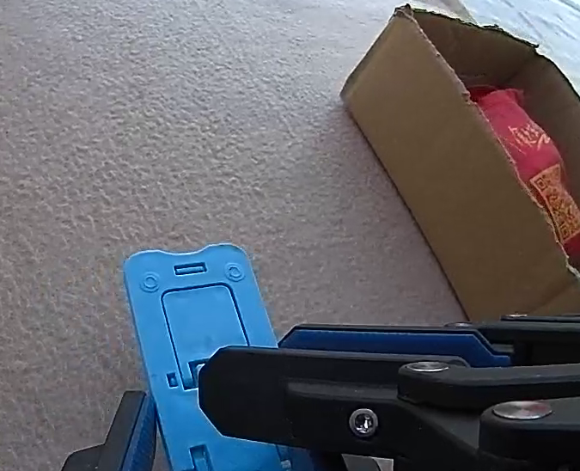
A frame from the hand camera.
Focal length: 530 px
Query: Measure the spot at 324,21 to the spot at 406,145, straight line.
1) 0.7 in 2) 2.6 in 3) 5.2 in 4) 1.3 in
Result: 3) 5.2 in
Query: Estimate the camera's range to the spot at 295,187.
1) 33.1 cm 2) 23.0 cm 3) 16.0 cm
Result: 2) 23.0 cm
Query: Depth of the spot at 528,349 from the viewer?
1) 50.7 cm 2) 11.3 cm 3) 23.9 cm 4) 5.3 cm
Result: 2) 11.3 cm
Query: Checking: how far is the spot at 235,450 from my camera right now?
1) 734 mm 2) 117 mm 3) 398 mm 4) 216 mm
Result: 2) 117 mm
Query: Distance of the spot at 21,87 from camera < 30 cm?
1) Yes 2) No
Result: 1) Yes
